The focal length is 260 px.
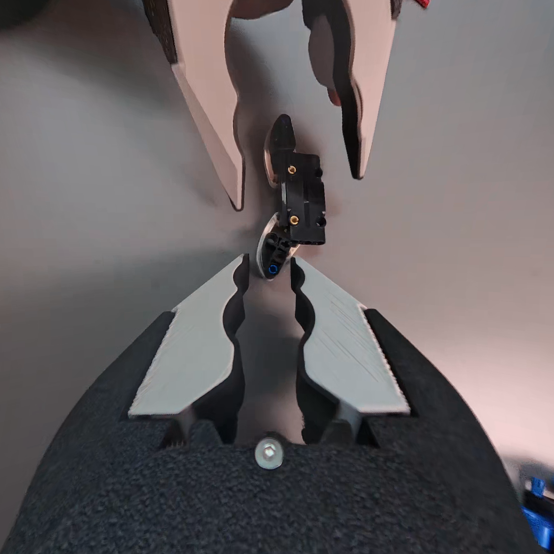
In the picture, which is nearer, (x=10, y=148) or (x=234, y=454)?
(x=234, y=454)

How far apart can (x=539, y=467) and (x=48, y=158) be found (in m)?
0.337

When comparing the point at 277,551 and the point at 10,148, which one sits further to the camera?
the point at 10,148

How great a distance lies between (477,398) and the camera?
153 millimetres

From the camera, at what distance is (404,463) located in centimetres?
5.0

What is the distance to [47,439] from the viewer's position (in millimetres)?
128

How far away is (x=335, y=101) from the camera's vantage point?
158mm

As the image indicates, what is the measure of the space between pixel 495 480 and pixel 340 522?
34mm

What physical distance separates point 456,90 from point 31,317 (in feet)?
1.038

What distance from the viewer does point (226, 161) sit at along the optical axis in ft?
0.413

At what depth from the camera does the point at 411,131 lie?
0.189 metres

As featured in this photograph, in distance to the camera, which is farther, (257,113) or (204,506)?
(257,113)

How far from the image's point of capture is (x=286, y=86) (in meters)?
0.188

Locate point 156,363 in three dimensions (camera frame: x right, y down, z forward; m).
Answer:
(-0.034, 0.024, 0.073)

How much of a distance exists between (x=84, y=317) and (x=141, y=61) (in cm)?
17.4

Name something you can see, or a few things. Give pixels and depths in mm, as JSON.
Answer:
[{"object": "assembly", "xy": [305, 201], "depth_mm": 155}]

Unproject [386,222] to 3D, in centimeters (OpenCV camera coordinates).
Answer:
(7.0, -3.6, 17.2)

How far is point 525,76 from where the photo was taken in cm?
21.0
